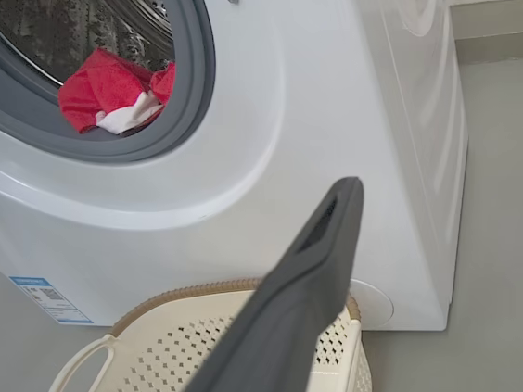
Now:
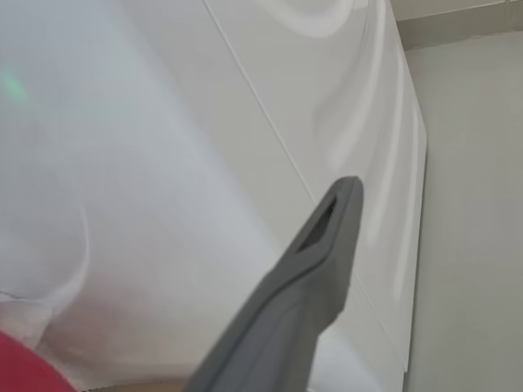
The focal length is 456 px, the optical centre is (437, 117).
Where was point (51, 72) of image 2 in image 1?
[300, 28]
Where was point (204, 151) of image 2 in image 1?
[372, 86]
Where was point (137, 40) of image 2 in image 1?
[356, 13]
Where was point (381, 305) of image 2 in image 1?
[440, 242]
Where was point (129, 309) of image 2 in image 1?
[276, 208]
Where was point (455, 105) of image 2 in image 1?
[494, 113]
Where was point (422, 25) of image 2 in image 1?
[469, 45]
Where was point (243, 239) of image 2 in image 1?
[377, 152]
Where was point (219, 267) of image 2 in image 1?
[353, 174]
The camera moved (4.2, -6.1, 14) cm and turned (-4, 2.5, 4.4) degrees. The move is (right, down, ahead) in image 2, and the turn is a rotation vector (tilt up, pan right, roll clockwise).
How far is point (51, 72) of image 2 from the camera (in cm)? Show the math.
Same point in image 1: (300, 28)
Lens distortion: too large to triangulate
Estimated depth ≈ 18.9 cm
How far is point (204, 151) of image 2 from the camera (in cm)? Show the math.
Same point in image 1: (372, 86)
Lens distortion: small
Without the rotation = (372, 86) rotated by (4, -2.5, -4.4) degrees = (348, 59)
Shift in x = 348 − 204 = 144 px
Pixels from centre = 348 − 437 = -89 px
Depth = (focal length × move right − pixels from centre × move ahead) / shift = (456 × 4.2 − (-89) × 14) / 144 = (1915.2 − (-1246)) / 144 = 3161.2 / 144 = 22.0 cm
